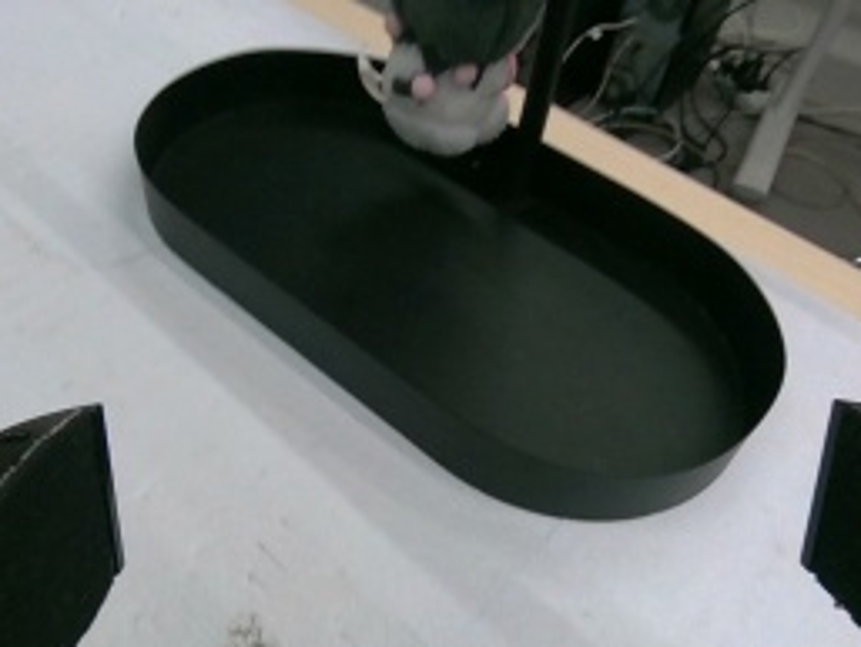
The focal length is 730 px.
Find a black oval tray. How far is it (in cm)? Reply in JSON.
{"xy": [226, 216], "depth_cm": 33.0}
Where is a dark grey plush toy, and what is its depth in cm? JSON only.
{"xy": [443, 65], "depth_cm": 28.2}
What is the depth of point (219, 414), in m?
0.263
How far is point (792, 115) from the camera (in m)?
1.615
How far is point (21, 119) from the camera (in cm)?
36.6
